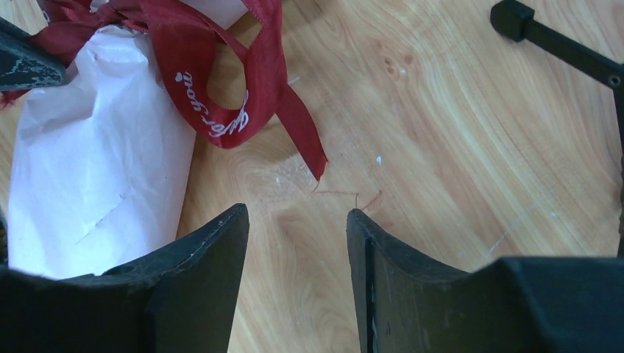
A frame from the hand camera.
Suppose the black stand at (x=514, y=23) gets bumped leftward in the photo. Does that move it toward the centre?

Yes.

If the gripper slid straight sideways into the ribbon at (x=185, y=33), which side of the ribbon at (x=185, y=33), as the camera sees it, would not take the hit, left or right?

Left.

